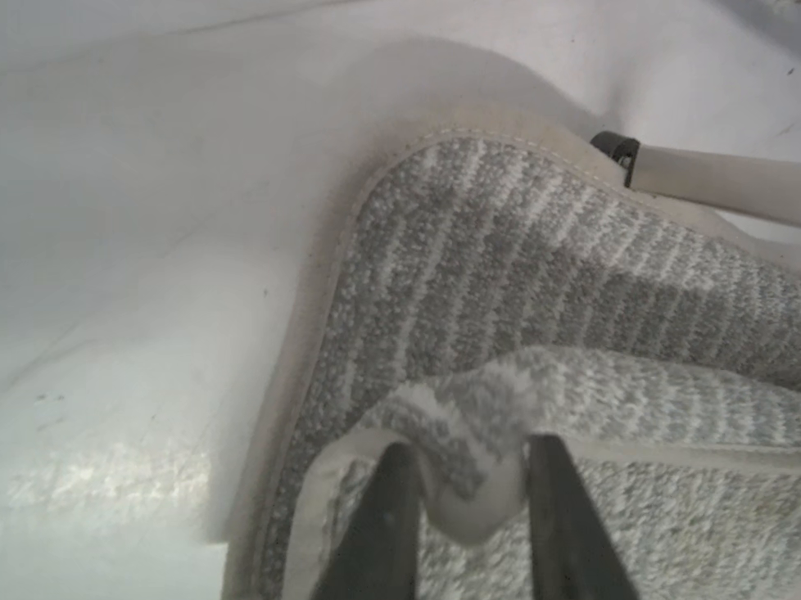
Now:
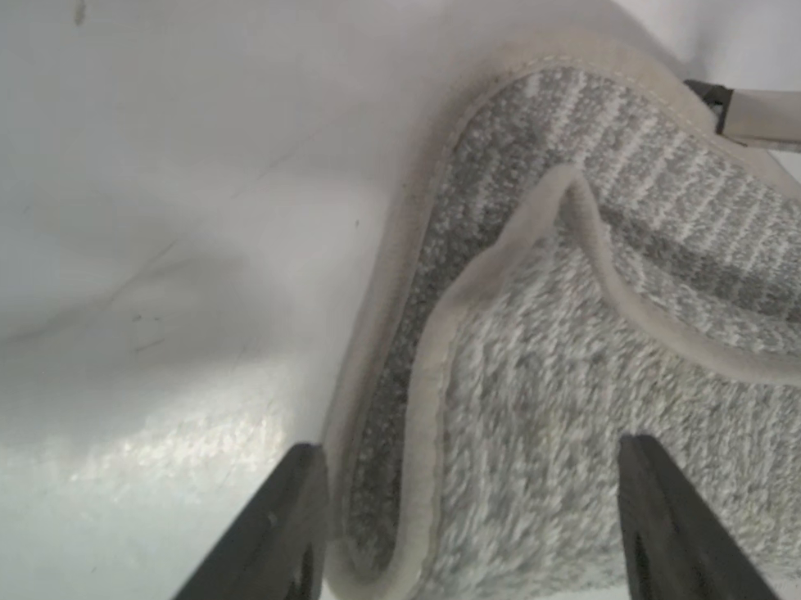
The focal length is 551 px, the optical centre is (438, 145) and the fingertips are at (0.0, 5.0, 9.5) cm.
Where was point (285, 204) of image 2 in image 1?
[190, 278]
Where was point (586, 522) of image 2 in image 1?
[495, 578]
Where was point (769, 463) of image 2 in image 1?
[718, 496]
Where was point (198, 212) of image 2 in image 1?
[101, 293]
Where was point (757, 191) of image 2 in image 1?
[675, 234]
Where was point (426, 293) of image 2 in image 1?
[335, 355]
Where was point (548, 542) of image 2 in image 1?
out of view
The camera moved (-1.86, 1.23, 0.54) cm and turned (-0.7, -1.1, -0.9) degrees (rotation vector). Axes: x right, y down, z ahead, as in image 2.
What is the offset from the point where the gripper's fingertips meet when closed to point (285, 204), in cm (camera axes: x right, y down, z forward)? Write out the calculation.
In image 1: (190, 278)
Lens distortion: small
Without the rotation = (190, 278) rotated by (0.7, 1.1, 0.9) degrees = (201, 266)
Parallax in x = 201 - 285 = -84 px
Pixels from centre = 201 - 438 = -237 px
Depth = (focal length * move right - pixels from centre * move ahead) / parallax = (551 * (-1.86) - (-237) * 0.54) / (-84) = (-1024.86 - (-127.98)) / (-84) = -896.88 / (-84) = 10.7 cm
Right of the camera = (x - centre x) * depth / focal length = (285 - 438) * 10.7 / 551 = -3.0 cm
Down from the camera = (y - centre y) * depth / focal length = (204 - 145) * 10.7 / 551 = 1.1 cm
Offset = (right, down, depth) - fingertips = (-3.0, 1.1, 10.7) - (0.0, 5.0, 9.5) = (-3.0, -3.9, 1.2) cm
If I closed now, would that point be between the fingertips? no
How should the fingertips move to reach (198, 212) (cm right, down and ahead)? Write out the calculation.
In image 1: (101, 293)
Lens distortion: small
Without the rotation = (101, 293) rotated by (0.7, 1.1, 0.9) degrees = (114, 279)
Parallax in x = 114 - 198 = -84 px
Pixels from centre = 114 - 438 = -324 px
Depth = (focal length * move right - pixels from centre * move ahead) / parallax = (551 * (-1.86) - (-324) * 0.54) / (-84) = (-1024.86 - (-174.96)) / (-84) = -849.9 / (-84) = 10.1 cm
Right of the camera = (x - centre x) * depth / focal length = (198 - 438) * 10.1 / 551 = -4.4 cm
Down from the camera = (y - centre y) * depth / focal length = (212 - 145) * 10.1 / 551 = 1.2 cm
Offset = (right, down, depth) - fingertips = (-4.4, 1.2, 10.1) - (0.0, 5.0, 9.5) = (-4.4, -3.8, 0.6) cm
If I closed now, would that point be between the fingertips? no
